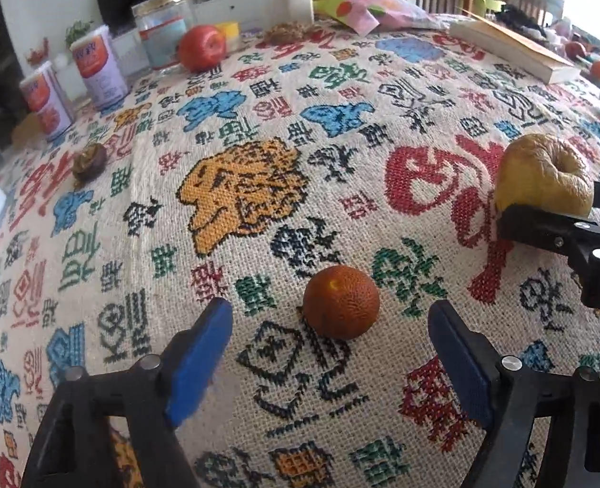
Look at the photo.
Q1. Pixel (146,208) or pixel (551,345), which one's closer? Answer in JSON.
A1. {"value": "pixel (551,345)"}

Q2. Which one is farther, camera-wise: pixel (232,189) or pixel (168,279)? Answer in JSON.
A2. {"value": "pixel (232,189)"}

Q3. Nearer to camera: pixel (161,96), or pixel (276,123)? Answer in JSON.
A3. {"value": "pixel (276,123)"}

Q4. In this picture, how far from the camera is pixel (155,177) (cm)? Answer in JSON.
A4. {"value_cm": 20.9}

